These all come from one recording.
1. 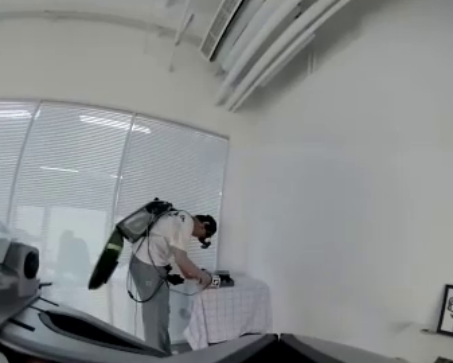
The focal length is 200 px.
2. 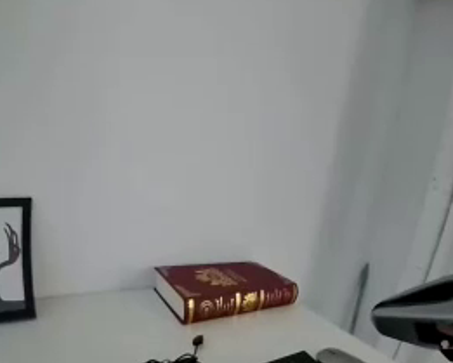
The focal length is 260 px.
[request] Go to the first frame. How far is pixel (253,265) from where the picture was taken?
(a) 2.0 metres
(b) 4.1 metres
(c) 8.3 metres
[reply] a
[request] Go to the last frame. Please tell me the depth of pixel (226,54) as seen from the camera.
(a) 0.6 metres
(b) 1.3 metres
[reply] a
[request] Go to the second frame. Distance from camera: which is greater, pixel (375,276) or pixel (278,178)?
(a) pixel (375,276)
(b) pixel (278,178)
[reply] a
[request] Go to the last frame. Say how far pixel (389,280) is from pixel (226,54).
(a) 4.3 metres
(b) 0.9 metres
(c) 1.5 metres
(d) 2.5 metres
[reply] b
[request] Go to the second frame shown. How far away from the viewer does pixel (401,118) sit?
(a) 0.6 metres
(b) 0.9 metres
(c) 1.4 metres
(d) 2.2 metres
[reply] b
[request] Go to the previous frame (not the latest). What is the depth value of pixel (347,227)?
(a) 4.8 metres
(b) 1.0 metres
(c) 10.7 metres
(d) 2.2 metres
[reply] b
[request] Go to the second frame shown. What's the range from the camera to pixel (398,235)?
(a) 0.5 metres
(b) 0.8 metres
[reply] b
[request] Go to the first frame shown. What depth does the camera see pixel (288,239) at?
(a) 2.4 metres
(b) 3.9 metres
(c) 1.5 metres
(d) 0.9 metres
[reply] c
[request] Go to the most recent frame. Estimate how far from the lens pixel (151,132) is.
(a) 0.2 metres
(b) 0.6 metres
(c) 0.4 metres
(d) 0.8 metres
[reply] b
